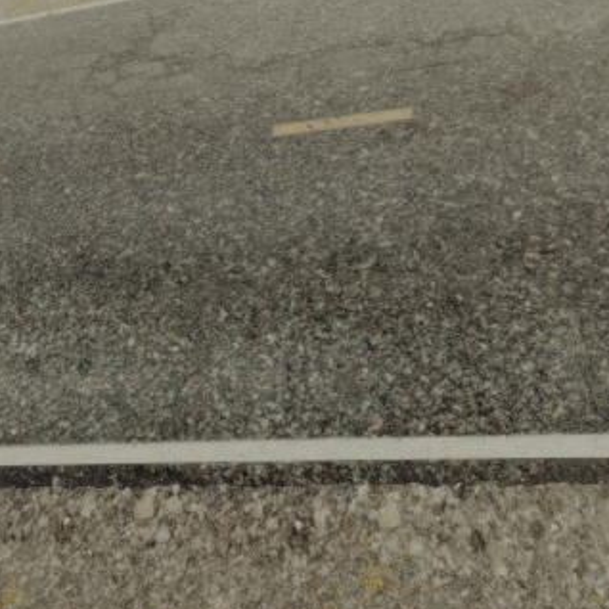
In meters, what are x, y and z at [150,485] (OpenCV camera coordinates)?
(-1.28, 1.50, 4.99)

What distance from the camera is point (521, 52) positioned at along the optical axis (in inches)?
265

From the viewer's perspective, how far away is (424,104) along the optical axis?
656 cm

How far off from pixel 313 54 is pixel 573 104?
3.04m

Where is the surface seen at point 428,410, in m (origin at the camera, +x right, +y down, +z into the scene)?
(0.95, 0.83, 4.76)

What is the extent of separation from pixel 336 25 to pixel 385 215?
326 centimetres

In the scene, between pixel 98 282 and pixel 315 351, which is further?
pixel 98 282

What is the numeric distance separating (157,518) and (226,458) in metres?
0.74

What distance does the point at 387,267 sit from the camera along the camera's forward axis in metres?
5.52

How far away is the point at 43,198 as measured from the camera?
697 cm

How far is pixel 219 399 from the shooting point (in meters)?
5.16

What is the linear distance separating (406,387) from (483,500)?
1.01 meters

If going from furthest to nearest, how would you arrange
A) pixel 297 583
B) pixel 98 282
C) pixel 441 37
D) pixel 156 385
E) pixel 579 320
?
pixel 441 37, pixel 98 282, pixel 156 385, pixel 579 320, pixel 297 583

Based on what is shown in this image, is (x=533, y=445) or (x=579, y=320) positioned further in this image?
(x=579, y=320)

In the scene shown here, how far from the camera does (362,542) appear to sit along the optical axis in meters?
4.46

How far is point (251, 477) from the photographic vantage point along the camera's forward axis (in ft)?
15.8

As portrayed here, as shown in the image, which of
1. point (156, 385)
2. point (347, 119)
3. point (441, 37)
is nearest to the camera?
point (156, 385)

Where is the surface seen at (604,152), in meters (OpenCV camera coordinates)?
(2.73, -1.38, 5.73)

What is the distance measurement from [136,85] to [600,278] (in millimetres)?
5937

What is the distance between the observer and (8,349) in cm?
589

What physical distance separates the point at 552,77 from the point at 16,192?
6.02 m

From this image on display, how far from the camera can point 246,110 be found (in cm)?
712

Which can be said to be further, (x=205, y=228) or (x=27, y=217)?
(x=27, y=217)
